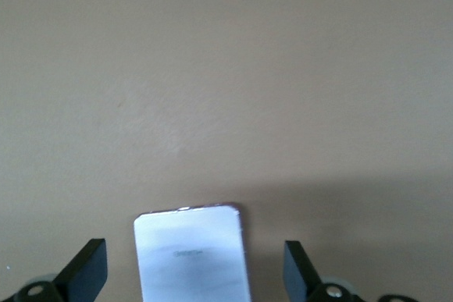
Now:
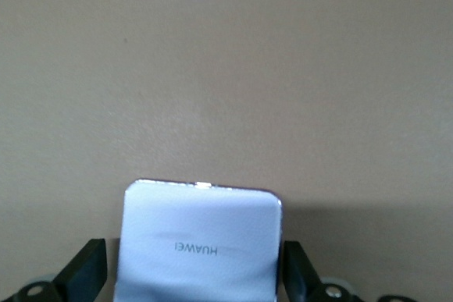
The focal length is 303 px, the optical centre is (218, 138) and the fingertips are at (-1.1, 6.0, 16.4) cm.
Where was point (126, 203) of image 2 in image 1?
[135, 232]
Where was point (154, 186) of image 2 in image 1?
[151, 217]
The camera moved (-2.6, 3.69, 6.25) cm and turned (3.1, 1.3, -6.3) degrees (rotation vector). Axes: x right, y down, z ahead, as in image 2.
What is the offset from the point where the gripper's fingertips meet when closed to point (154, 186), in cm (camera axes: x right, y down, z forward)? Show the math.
Match in image 1: (151, 217)
Lens distortion: small
Without the rotation = (151, 217) rotated by (-3.1, -1.3, 6.3) degrees = (133, 227)
Shift in y = 227 - 186 = 41 px
Pixels from centre = 227 - 138 = 89 px
Depth = (focal length * move down - pixels from centre * move ahead) / shift = (303 * 3.69 - 89 * 6.25) / 41 = (1118.07 - 556.25) / 41 = 561.82 / 41 = 13.7 cm
Right of the camera = (x - centre x) * depth / focal length = (154 - 218) * 13.7 / 303 = -2.9 cm
Down from the camera = (y - centre y) * depth / focal length = (186 - 138) * 13.7 / 303 = 2.2 cm
From the fingertips = (right, down, depth) - fingertips = (-2.9, 2.2, 13.7) - (-1.1, 6.0, 16.4) = (-1.8, -3.8, -2.7) cm
Between the fingers? no
